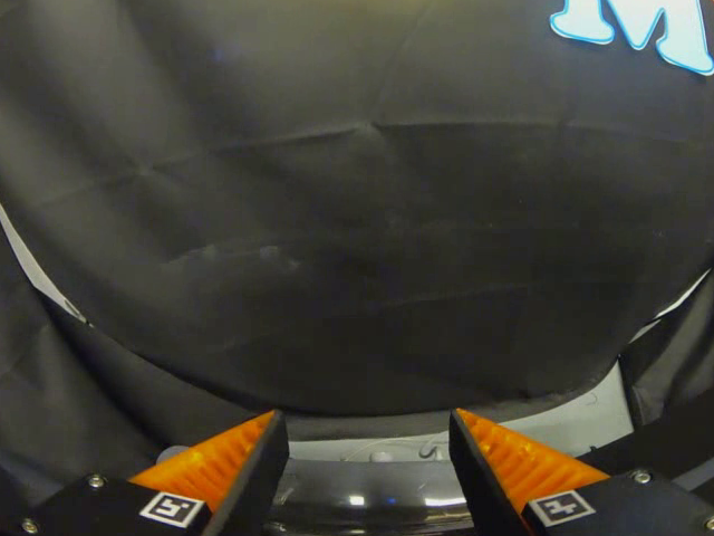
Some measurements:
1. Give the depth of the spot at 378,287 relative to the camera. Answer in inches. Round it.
27
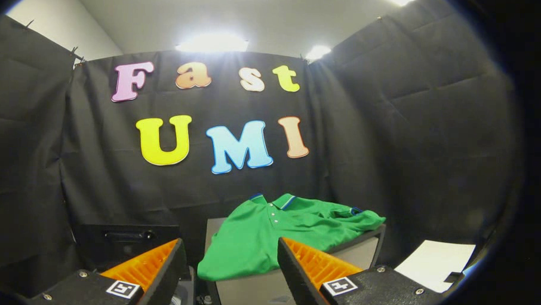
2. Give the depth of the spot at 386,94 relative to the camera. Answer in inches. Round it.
37
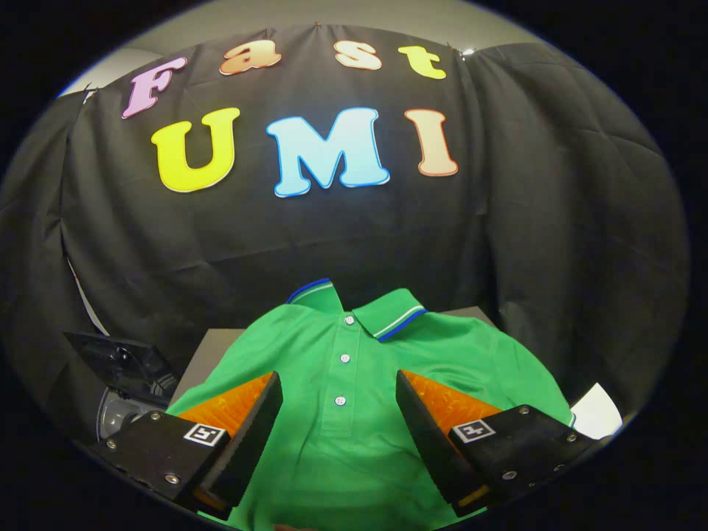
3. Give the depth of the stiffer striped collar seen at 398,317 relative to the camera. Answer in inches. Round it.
8
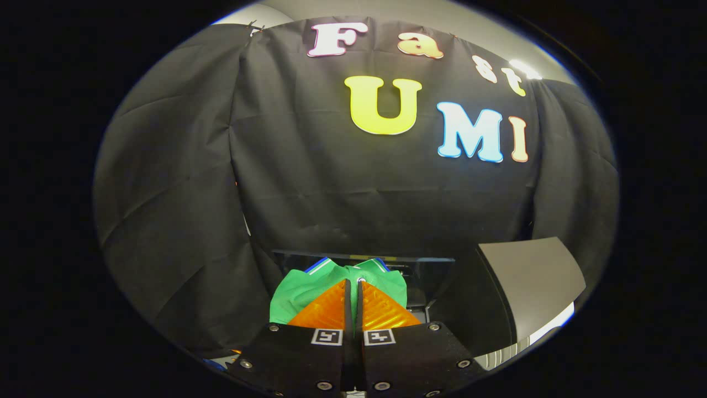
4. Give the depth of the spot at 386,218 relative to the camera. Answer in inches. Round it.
33
